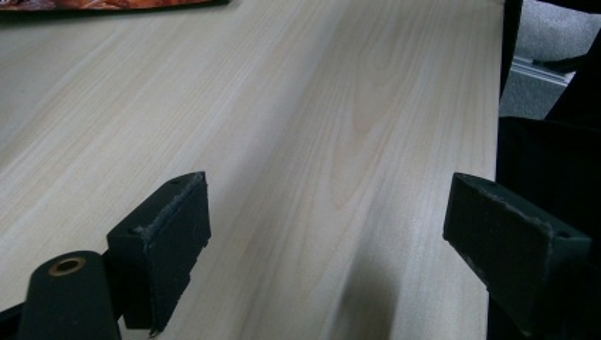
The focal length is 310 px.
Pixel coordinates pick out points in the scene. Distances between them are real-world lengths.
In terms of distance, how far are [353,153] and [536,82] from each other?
3.806 feet

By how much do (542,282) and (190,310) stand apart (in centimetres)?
10.6

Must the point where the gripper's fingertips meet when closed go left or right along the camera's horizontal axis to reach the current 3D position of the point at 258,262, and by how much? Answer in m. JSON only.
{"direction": "left", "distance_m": 0.027}

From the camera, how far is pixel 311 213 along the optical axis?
0.436 ft

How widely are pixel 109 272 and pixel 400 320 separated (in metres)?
0.098

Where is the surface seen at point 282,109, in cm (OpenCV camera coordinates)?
(-0.9, -3.1, 16.1)

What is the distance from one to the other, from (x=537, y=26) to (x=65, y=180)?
4.969ft

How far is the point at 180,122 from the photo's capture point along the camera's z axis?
0.153 metres

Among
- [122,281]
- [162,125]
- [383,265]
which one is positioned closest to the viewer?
[122,281]

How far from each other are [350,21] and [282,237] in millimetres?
151

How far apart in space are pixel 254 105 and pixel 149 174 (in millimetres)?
61

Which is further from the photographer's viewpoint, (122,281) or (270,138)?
(270,138)

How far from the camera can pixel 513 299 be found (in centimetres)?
6.9

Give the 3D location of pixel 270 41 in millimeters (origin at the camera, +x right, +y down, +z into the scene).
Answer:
(-18, -78, 187)

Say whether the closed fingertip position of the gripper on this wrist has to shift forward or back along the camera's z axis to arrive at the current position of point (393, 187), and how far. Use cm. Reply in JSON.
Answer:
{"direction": "forward", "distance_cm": 2.9}

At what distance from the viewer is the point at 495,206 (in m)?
0.076

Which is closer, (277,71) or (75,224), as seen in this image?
(75,224)

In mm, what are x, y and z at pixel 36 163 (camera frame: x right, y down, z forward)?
(-118, -3, 137)

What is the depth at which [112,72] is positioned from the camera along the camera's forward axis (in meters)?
0.166

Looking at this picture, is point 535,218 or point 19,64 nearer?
point 535,218

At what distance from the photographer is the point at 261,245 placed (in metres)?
0.125

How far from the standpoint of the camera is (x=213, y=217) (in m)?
0.129

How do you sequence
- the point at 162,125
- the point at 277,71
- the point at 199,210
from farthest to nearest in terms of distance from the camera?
the point at 277,71
the point at 162,125
the point at 199,210

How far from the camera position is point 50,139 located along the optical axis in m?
0.143

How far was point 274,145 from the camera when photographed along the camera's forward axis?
0.149 m

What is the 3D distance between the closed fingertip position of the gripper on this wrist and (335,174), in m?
0.031

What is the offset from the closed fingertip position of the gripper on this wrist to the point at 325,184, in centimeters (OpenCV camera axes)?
(0.1, 0.0, 2.8)
